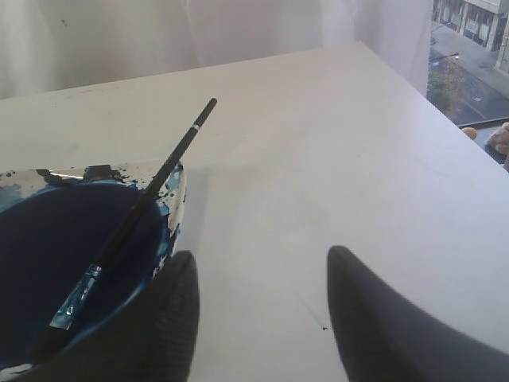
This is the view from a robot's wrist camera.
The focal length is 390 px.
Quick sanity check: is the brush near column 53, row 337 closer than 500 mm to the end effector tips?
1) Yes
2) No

1

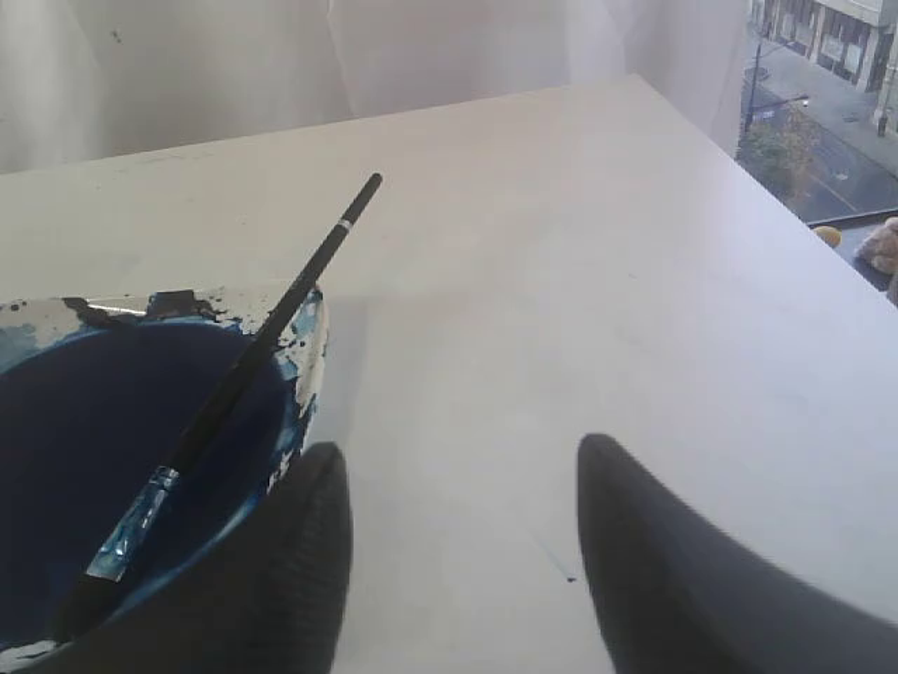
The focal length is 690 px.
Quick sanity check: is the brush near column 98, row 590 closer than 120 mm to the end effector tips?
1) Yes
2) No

2

